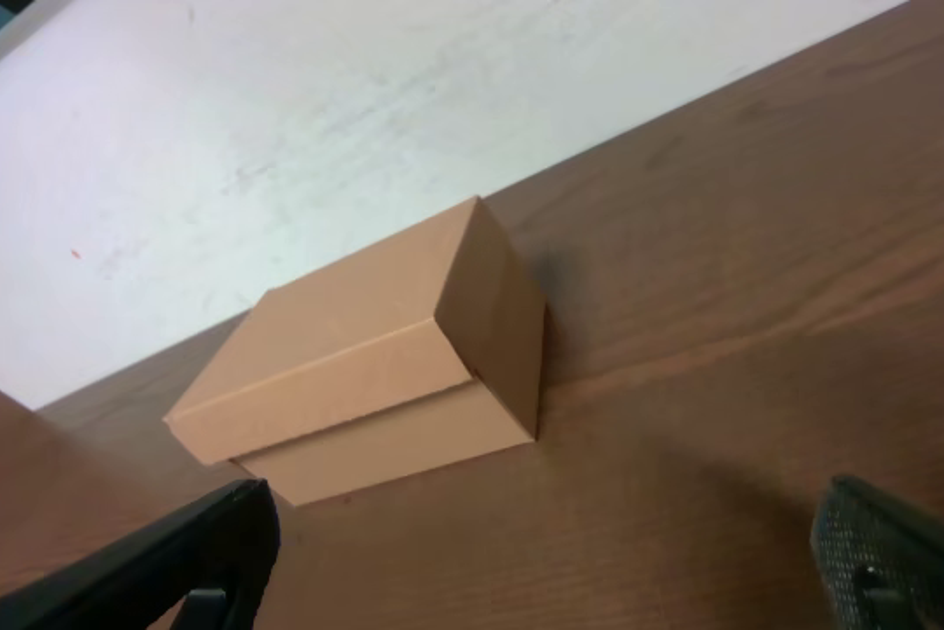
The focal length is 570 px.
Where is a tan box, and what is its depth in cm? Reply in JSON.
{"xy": [366, 384], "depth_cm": 29.4}
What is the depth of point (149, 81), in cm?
57.6
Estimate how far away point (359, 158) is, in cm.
61.8
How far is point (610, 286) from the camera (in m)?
0.403
